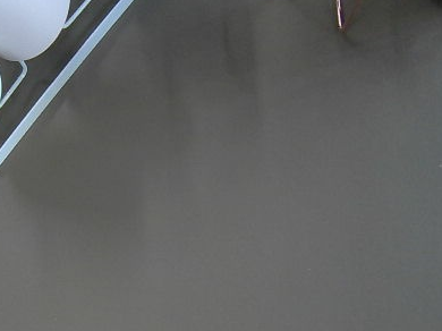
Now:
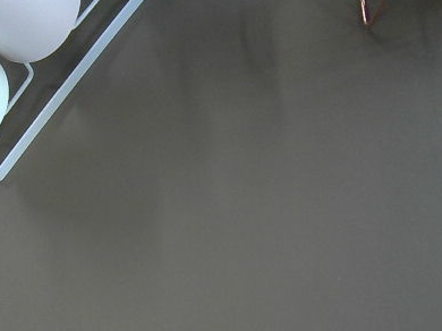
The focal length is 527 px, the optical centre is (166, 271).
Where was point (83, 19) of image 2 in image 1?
[74, 20]
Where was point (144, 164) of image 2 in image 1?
[130, 157]
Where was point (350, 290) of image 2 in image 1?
[320, 279]
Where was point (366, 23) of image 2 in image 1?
[341, 27]
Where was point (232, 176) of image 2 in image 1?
[213, 170]
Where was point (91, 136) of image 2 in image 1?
[80, 130]
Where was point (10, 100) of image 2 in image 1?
[4, 95]
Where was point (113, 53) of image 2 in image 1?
[103, 51]
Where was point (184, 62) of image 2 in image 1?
[169, 61]
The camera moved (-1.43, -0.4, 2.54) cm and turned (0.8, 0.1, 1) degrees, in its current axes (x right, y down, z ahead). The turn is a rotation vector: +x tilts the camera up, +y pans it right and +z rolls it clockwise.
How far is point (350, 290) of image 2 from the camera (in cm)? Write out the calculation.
Match in image 1: (320, 279)
Lens distortion: small
With the camera's turn undone = (320, 279) rotated by (-0.8, -0.1, -1) degrees = (319, 284)
Shift in x = 319 - 350 = -31 px
Pixels from centre = 319 - 166 = 153 px
Depth = (focal length * move right - pixels from centre * move ahead) / shift = (527 * (-1.43) - 153 * 2.54) / (-31) = (-753.61 - 388.62) / (-31) = -1142.23 / (-31) = 36.8 cm
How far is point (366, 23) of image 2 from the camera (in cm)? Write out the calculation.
Match in image 1: (341, 27)
Lens distortion: small
With the camera's turn undone = (341, 27) rotated by (-0.8, -0.1, -1) degrees = (335, 33)
Shift in x = 335 - 366 = -31 px
Pixels from centre = 335 - 166 = 169 px
Depth = (focal length * move right - pixels from centre * move ahead) / shift = (527 * (-1.43) - 169 * 2.54) / (-31) = (-753.61 - 429.26) / (-31) = -1182.87 / (-31) = 38.2 cm
